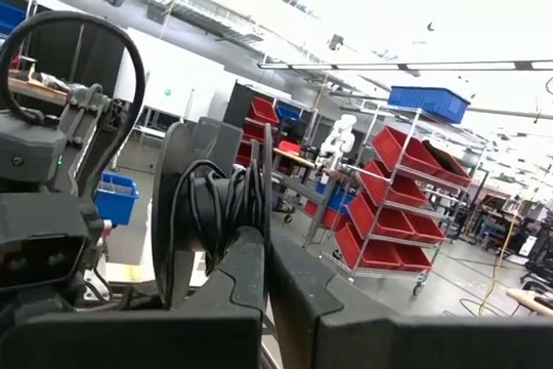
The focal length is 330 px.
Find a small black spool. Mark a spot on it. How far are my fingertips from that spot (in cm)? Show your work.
Where the fingertips would meet: at (266, 242), depth: about 10.9 cm
Small black spool: at (195, 223), depth: about 11.7 cm
Forward = object depth - fingertip depth = 11.7 - 10.9 = 0.8 cm
Right of the fingertips: about -2.4 cm
Down from the fingertips: about -0.5 cm
Straight-line distance = sqrt(forward^2 + right^2 + down^2) = sqrt(0.8^2 + (-2.4)^2 + (-0.5)^2) = 2.6 cm
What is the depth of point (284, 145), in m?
4.47
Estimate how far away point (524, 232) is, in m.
4.76
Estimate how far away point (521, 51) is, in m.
3.60
